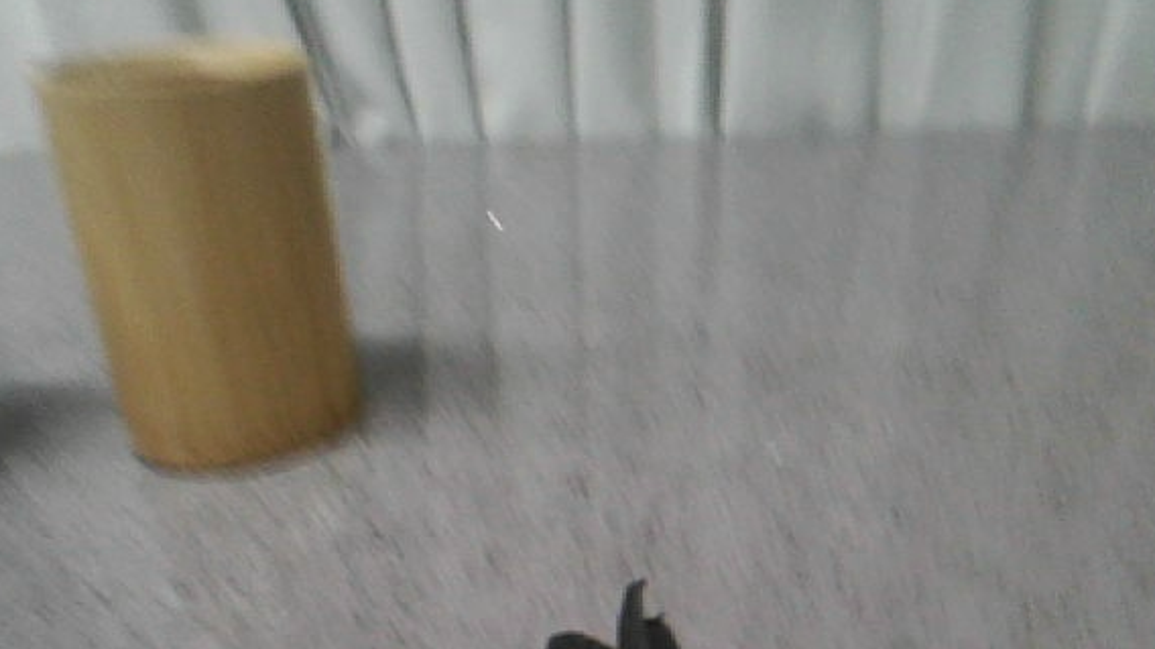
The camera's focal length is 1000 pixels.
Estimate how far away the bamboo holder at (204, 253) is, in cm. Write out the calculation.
Actual size ≈ 7.5 cm
Edges: (85, 274), (334, 224)
Apparent size = √((334 − 85)² + (274 − 224)²) = 254 px
Depth = focal length × actual size / apparent size = 1000 × 7.5 / 254 = 29.5 cm
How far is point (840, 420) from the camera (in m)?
0.349
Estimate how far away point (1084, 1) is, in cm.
68.6
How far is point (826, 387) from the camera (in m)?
0.371
